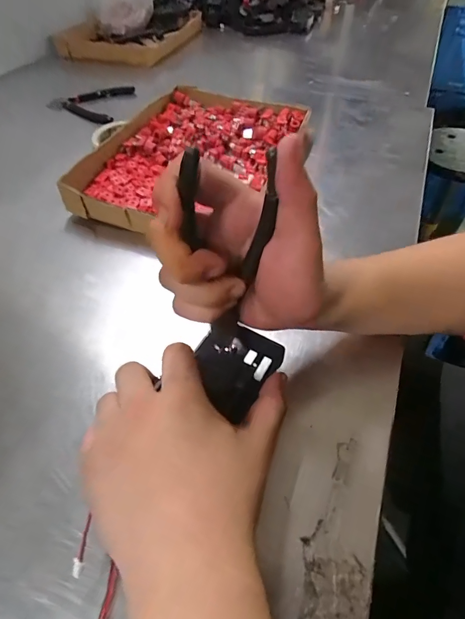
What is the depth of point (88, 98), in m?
0.64
